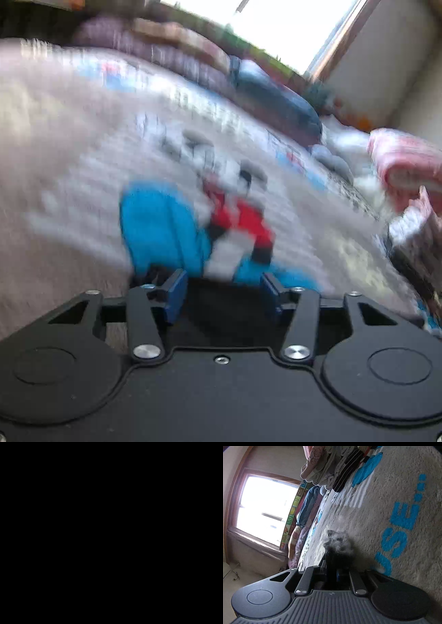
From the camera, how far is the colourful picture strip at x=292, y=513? 1558 mm
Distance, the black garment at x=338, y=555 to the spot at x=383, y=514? 67 mm
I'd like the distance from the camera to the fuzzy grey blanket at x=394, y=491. 87 mm
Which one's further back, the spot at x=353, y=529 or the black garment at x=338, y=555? The spot at x=353, y=529
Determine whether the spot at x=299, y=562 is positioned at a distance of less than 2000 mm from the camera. Yep
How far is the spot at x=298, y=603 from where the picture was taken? 43 mm
